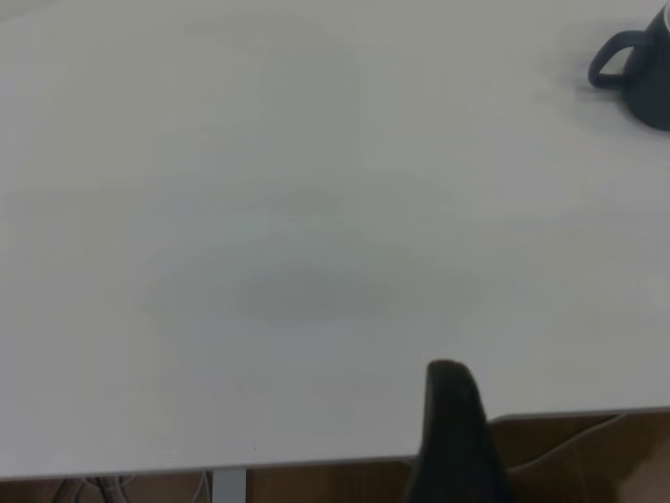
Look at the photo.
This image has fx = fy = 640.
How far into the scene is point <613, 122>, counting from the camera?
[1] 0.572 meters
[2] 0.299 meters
[1]
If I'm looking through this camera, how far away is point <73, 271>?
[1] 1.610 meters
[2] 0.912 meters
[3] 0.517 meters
[3]
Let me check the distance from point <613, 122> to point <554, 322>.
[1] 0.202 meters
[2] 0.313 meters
[1]
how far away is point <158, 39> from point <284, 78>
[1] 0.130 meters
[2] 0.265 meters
[1]
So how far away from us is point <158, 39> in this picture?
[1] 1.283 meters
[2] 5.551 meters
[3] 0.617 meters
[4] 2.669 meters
[3]
